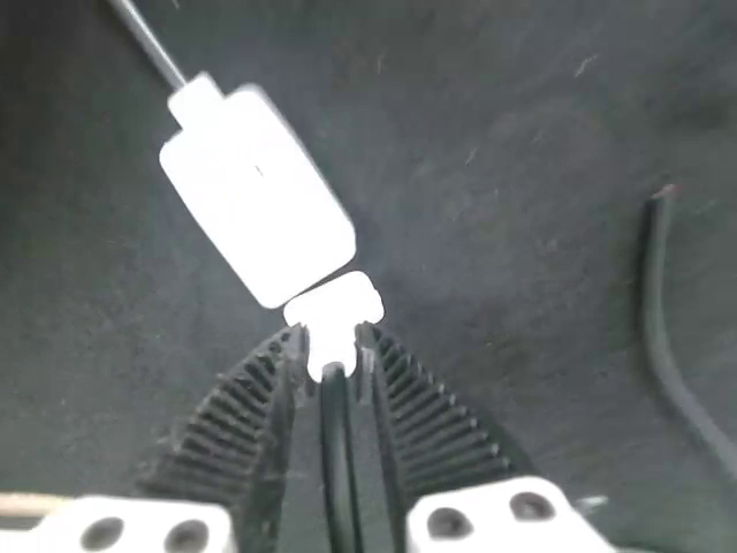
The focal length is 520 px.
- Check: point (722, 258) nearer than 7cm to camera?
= no
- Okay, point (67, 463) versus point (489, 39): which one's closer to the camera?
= point (489, 39)
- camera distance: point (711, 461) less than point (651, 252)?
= no
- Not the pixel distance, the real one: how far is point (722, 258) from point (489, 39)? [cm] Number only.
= 10.0
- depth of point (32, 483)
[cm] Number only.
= 18.3
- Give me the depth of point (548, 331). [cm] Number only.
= 16.9
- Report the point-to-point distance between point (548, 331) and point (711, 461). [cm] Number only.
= 8.8
